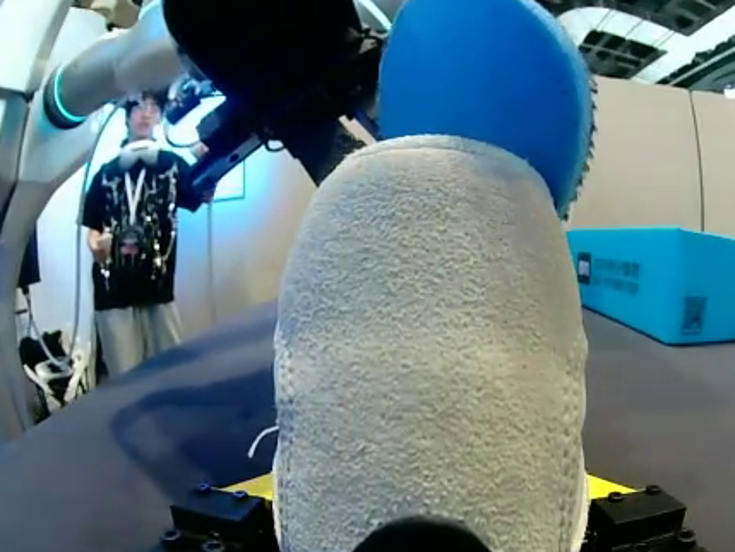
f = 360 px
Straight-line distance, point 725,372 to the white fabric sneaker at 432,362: 1.2 ft.
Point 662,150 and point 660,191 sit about 0.8 ft from each other.
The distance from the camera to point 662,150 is 4.4 ft.
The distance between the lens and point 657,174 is 4.5 ft.
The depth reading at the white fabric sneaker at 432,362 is 0.2 ft.
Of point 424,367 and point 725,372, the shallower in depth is point 424,367.
